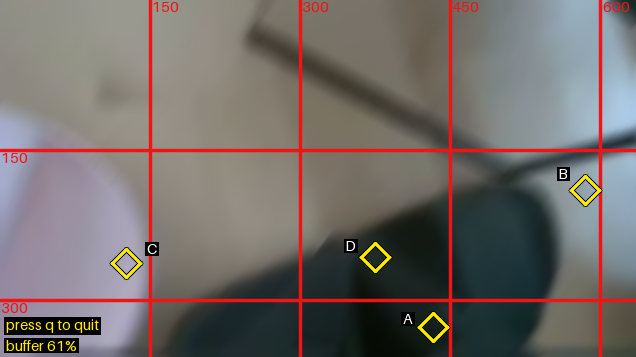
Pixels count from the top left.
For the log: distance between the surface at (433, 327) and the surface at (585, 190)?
33.7 cm.
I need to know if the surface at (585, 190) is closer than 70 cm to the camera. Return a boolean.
True
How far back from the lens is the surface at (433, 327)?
6.4 cm.
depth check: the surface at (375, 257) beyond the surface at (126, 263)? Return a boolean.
False
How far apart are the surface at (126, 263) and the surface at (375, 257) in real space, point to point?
13.4 cm.
